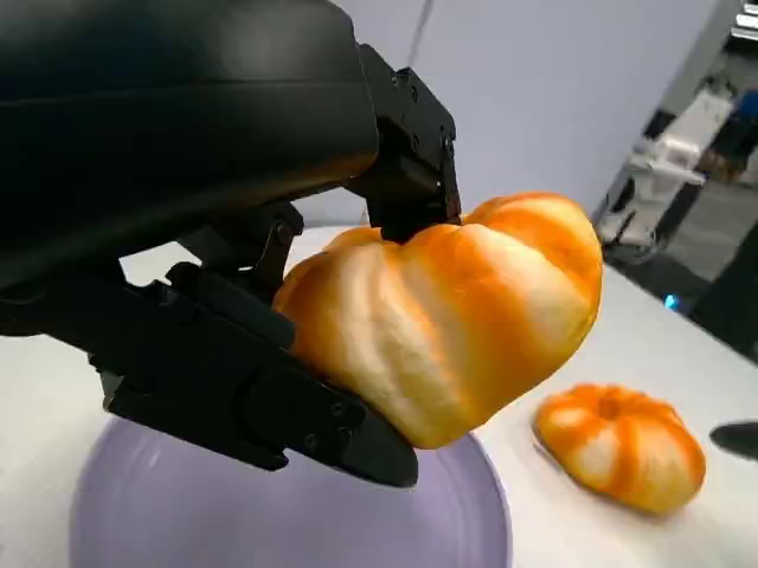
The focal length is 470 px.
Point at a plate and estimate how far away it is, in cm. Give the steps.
Pixel: (179, 510)
Edge pixels: (76, 492), (503, 492)
Size in the image = 503 - 76 = 427 px
Real size ≈ 19.0 cm
Distance = focal length * real size / size in the image = 470 * 19.0 / 427 = 20.9 cm
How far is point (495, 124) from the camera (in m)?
0.54
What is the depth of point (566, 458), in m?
0.29
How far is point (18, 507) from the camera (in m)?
0.20
